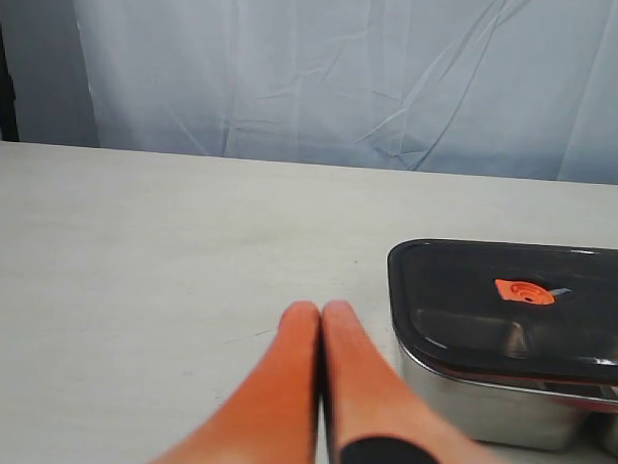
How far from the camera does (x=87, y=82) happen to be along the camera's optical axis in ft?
2.30

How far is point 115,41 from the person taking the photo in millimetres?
668

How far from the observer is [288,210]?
1.881 ft

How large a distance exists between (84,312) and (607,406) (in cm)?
36.5

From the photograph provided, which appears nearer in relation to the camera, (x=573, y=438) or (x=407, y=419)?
(x=407, y=419)

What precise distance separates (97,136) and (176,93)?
0.466 ft

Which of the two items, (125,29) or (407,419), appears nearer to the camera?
(407,419)

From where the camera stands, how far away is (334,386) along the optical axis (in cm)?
8.5

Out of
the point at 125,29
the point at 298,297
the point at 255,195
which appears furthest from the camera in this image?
the point at 125,29

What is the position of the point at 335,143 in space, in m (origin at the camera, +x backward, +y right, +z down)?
(-0.724, 0.039, -0.128)

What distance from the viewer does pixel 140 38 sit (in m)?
0.66

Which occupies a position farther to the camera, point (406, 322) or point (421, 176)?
point (421, 176)

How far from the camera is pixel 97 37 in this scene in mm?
667

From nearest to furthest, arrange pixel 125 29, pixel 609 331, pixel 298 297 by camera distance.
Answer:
1. pixel 609 331
2. pixel 298 297
3. pixel 125 29

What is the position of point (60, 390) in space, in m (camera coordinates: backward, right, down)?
(-0.342, -0.163, 0.104)

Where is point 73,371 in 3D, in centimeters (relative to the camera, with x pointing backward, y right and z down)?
(-35.6, -16.2, 9.5)

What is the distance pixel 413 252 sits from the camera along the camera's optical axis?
38.5cm

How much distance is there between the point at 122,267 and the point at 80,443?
17.9cm

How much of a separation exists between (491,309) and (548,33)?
0.46 metres

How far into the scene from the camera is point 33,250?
1.551 ft

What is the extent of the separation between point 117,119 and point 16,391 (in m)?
0.48

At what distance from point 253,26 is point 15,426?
1.695 feet

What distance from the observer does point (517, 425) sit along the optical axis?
0.32 m
